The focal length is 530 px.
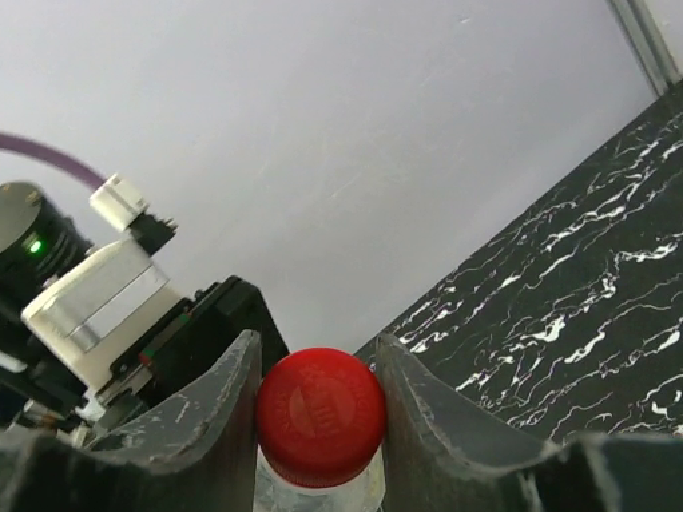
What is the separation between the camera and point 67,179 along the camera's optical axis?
73.4 cm

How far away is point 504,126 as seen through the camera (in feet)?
2.68

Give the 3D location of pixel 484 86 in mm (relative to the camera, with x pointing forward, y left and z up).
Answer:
(788, -211, 251)

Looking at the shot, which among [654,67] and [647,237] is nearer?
[647,237]

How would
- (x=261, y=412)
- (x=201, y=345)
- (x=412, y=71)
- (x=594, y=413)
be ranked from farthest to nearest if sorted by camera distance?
1. (x=412, y=71)
2. (x=594, y=413)
3. (x=201, y=345)
4. (x=261, y=412)

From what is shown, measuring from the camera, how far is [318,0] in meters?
0.71

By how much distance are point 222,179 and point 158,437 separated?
73.2 cm

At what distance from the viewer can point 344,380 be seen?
12.1 cm

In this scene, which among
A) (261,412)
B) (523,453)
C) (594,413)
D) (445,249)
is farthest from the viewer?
(445,249)

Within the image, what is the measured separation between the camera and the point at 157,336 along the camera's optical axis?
23.9 centimetres

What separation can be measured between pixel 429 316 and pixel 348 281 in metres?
0.15

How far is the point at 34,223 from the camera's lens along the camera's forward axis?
24.1 cm

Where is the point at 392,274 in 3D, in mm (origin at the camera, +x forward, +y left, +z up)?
(881, -85, -32)

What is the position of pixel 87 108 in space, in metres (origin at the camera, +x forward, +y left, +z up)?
(0.709, 0.345, 0.200)

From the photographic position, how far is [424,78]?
769 millimetres

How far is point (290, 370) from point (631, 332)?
0.54 metres

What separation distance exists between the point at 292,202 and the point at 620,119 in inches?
20.73

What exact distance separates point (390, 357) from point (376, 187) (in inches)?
28.04

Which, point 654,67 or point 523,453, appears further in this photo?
point 654,67

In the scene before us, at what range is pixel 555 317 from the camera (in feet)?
2.10

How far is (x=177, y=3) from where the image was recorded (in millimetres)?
680

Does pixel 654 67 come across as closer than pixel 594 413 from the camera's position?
No

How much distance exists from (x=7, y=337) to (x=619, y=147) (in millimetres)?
805
